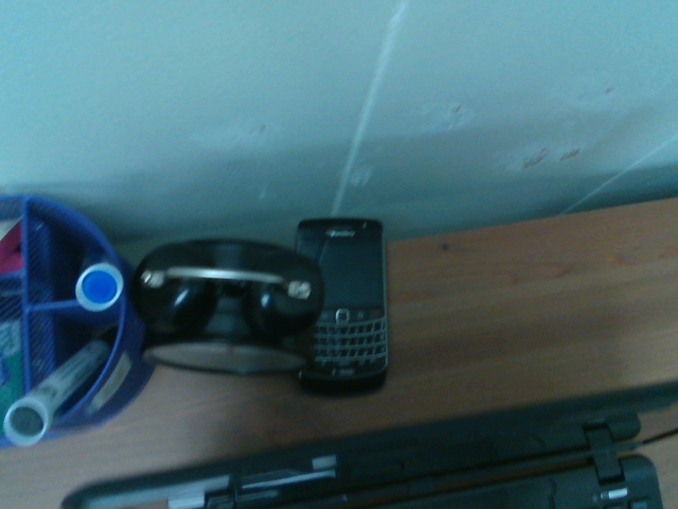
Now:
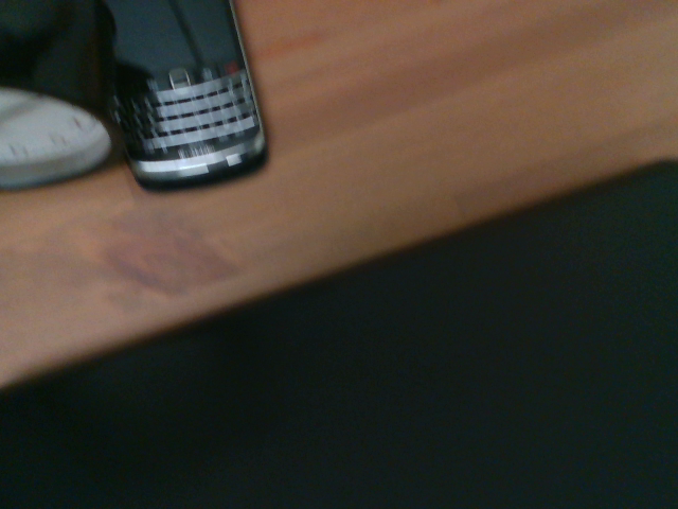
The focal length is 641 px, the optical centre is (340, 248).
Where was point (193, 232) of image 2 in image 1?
[326, 424]
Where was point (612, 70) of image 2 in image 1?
[626, 361]
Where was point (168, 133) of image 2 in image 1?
[328, 358]
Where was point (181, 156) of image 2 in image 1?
[333, 371]
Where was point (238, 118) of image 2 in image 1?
[374, 351]
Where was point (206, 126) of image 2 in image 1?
[352, 352]
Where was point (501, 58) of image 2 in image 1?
[552, 340]
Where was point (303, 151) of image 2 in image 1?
[410, 380]
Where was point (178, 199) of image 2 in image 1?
[321, 399]
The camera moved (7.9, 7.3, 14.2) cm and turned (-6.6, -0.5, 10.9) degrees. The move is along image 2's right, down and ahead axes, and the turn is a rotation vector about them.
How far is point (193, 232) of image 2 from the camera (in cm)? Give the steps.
Match in image 1: (326, 424)
Lens distortion: small
With the camera's turn undone = (326, 424) rotated by (6.6, 0.5, -10.9) degrees = (358, 346)
Disparity in x = 358 - 193 = 165 px
Pixels from centre = 358 - 340 = 18 px
Depth = (focal length · move right - pixels from centre · move ahead) / disparity = (641 · 7.9 - 18 · 14.2) / 165 = (5063.9 - 255.6) / 165 = 4808.3 / 165 = 29.1 cm
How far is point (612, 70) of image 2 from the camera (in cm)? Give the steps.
Match in image 1: (626, 361)
Lens distortion: small
With the camera's turn undone = (626, 361) rotated by (6.6, 0.5, -10.9) degrees = (639, 231)
Disparity in y = 231 - 70 = 161 px
Pixels from centre = 231 - 248 = -17 px
Depth = (focal length · move down - pixels from centre · move ahead) / disparity = (641 · 7.3 - (-17) · 14.2) / 161 = (4679.3 - (-241.4)) / 161 = 4920.7 / 161 = 30.6 cm
